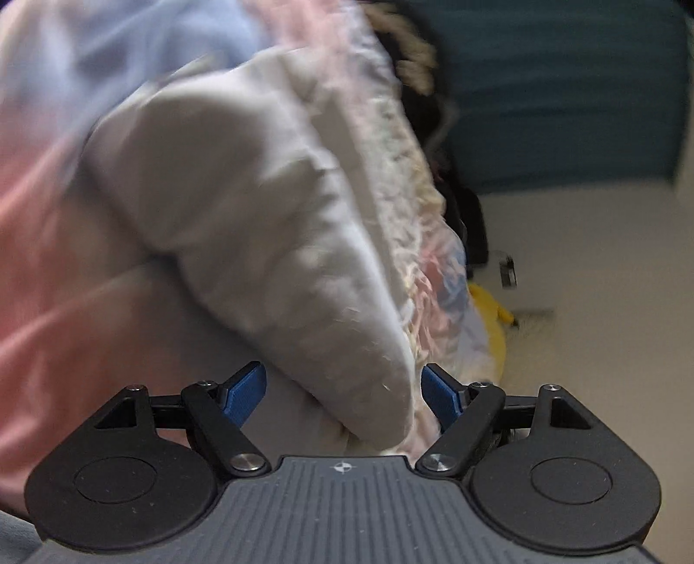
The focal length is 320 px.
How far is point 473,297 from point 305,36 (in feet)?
3.588

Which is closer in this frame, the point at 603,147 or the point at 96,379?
the point at 96,379

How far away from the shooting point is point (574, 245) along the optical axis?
156.6 cm

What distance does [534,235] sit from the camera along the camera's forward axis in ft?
5.657

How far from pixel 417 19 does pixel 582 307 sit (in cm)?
165.4

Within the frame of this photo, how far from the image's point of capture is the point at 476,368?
907mm

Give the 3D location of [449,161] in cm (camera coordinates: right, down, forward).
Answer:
(62.8, -76.7, 174.6)

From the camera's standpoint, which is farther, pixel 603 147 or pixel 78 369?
pixel 603 147

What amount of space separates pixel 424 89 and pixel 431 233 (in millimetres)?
776

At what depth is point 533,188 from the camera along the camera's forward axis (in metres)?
1.866

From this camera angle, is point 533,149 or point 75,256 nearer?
point 75,256

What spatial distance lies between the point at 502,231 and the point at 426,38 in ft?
4.040

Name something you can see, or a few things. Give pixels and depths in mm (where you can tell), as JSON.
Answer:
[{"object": "blue curtain", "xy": [564, 87], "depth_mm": 1169}, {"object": "pastel bed sheet", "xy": [52, 217]}, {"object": "white garment", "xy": [260, 217]}, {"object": "yellow plush toy", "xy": [490, 321]}]

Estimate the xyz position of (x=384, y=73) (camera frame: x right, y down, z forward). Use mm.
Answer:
(75, -393, 489)

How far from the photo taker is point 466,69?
128.3 cm

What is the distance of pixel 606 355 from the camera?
120.2 cm

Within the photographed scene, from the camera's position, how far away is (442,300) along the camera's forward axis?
761 millimetres

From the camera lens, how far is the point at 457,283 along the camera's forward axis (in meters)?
0.792
